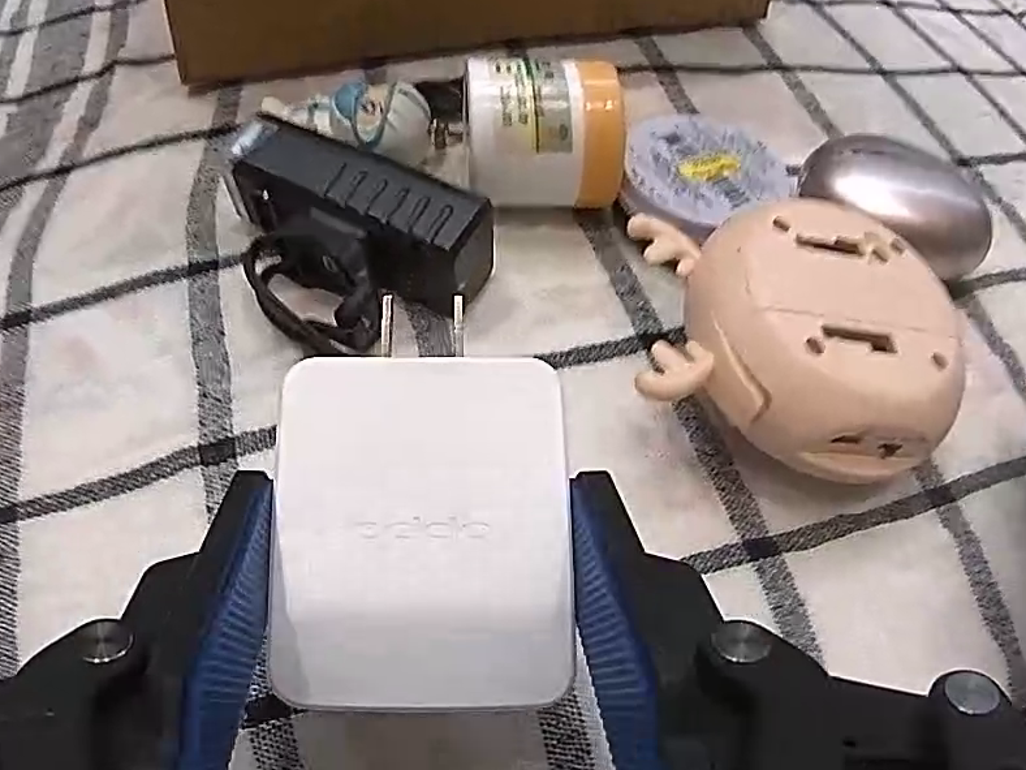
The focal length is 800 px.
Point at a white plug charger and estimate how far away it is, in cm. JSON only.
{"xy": [423, 527], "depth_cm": 10.8}
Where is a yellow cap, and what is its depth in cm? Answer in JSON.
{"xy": [598, 137], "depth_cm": 19.2}
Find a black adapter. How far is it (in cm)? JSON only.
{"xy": [365, 214], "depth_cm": 18.0}
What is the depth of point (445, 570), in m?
0.105
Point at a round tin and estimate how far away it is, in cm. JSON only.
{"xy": [703, 175], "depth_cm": 20.2}
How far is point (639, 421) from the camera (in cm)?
17.2
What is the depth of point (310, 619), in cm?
10.2
